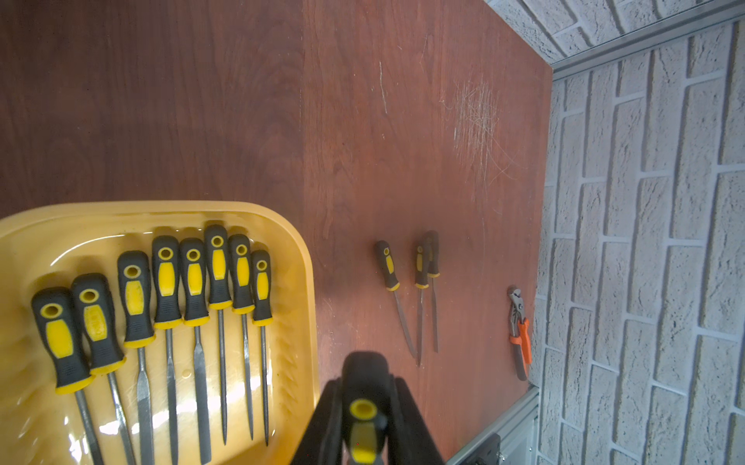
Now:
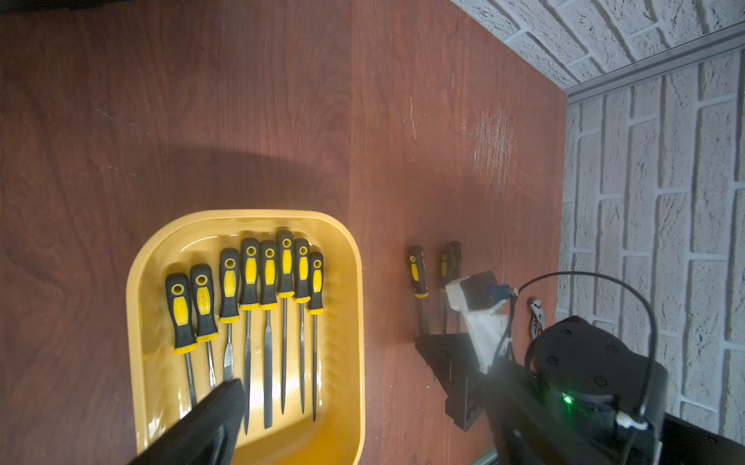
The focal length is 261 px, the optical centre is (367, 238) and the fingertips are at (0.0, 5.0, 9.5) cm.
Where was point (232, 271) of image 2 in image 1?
[136, 282]
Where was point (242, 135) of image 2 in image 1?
[148, 98]
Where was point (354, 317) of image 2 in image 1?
[306, 328]
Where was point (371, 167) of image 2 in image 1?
[332, 146]
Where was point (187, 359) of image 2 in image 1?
[80, 398]
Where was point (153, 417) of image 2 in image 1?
out of view
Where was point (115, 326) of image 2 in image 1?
out of view
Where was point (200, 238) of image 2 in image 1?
[91, 239]
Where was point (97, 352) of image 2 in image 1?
out of view
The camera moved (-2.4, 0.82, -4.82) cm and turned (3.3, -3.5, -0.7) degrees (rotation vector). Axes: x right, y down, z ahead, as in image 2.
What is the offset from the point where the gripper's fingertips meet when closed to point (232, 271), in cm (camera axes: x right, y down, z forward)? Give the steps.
Match in image 1: (136, 282)
Lens distortion: small
Corrected for the turn = (136, 282) rotated by (-3.3, 3.5, 0.7) degrees = (160, 292)
Disparity in x = 160 - 232 = -72 px
Pixels from centre = 160 - 367 = -207 px
Depth = (focal length * move right - pixels from centre * move ahead) / disparity = (261 * (-2.4) - (-207) * (-4.82)) / (-72) = (-626.4 - 997.74) / (-72) = -1624.14 / (-72) = 22.6 cm
Right of the camera ~ -11.8 cm
Down from the camera ~ 2.7 cm
Offset = (right, down, depth) - fingertips = (-11.8, 2.7, 22.6) - (0.0, 5.0, 9.5) = (-11.8, -2.3, 13.1) cm
Between the fingers? no
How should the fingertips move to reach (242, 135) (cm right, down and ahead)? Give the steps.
Match in image 1: (148, 98)
Lens distortion: small
Corrected for the turn = (148, 98) rotated by (-3.3, 3.5, 0.7) degrees = (181, 120)
Disparity in x = 181 - 242 = -61 px
Pixels from centre = 181 - 367 = -186 px
Depth = (focal length * move right - pixels from centre * move ahead) / disparity = (261 * (-2.4) - (-186) * (-4.82)) / (-61) = (-626.4 - 896.52) / (-61) = -1522.92 / (-61) = 25.0 cm
Right of the camera ~ -12.0 cm
Down from the camera ~ -9.3 cm
Offset = (right, down, depth) - fingertips = (-12.0, -9.3, 25.0) - (0.0, 5.0, 9.5) = (-12.0, -14.3, 15.5) cm
Between the fingers? no
